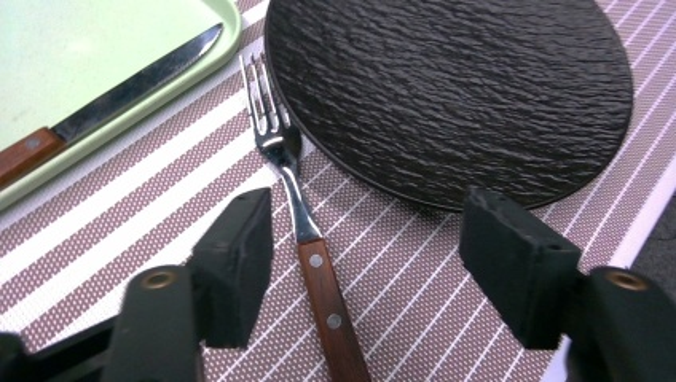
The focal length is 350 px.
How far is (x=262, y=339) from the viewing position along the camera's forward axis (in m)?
0.149

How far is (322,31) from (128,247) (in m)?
0.154

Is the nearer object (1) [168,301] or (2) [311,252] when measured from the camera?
(1) [168,301]

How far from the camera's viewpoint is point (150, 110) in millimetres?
179

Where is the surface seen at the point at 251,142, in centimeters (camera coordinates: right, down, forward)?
(-4.6, -2.6, 18.5)

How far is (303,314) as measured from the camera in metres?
0.155

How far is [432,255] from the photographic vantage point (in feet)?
0.561

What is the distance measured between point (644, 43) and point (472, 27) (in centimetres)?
13.2

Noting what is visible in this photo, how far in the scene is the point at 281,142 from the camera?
18.4cm

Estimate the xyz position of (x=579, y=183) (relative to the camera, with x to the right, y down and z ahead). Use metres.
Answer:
(0.117, -0.003, 0.167)

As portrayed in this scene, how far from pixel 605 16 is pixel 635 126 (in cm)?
7.1

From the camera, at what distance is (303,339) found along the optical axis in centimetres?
15.1

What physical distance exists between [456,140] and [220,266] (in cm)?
15.0

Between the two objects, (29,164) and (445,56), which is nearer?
(29,164)

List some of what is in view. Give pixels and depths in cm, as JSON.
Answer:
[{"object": "knife", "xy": [102, 99], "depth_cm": 18.0}, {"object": "striped mat", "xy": [120, 239], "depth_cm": 16.0}, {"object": "dark plate", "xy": [453, 88], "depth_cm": 20.1}, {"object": "tray", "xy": [98, 54], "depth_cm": 19.4}, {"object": "fork", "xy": [308, 245], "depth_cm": 15.7}]

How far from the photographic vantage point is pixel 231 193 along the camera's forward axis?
6.83 inches

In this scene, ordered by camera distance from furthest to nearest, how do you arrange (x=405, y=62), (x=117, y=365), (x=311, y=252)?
1. (x=405, y=62)
2. (x=311, y=252)
3. (x=117, y=365)

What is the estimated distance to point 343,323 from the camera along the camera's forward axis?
0.476 ft
